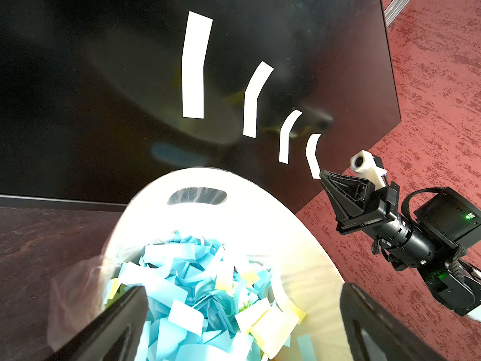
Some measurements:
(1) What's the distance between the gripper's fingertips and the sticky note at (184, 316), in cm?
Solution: 12.5cm
